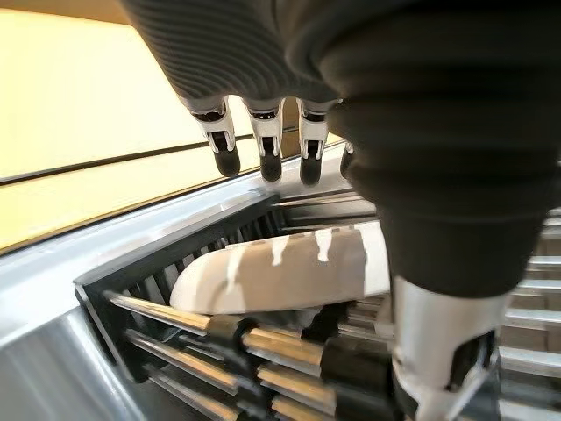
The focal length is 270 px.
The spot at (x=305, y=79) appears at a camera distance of 0.074 m.
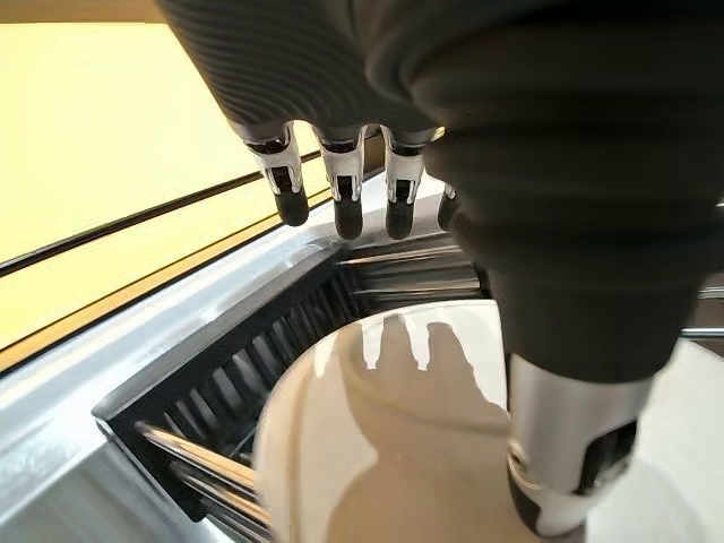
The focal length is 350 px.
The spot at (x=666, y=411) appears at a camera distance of 0.134 m.
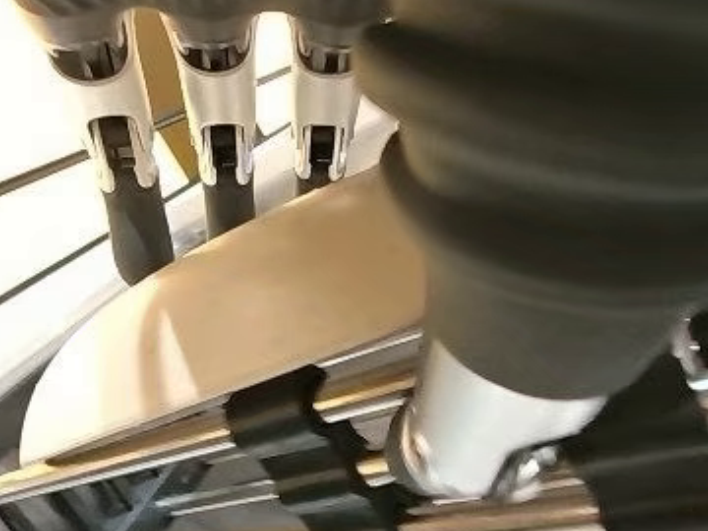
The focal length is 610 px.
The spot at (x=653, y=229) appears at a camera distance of 0.057 m.
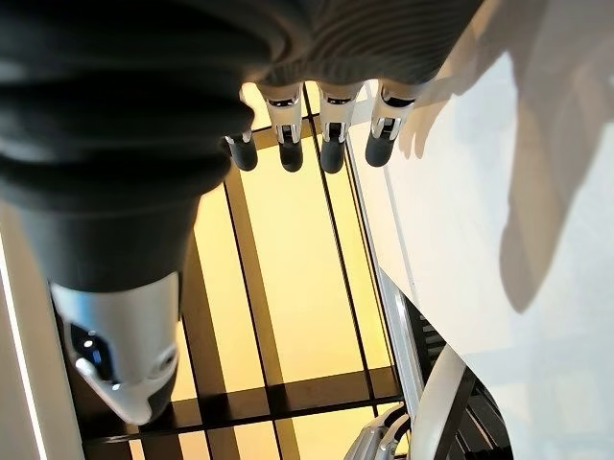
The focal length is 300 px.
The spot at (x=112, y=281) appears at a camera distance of 0.058 m.
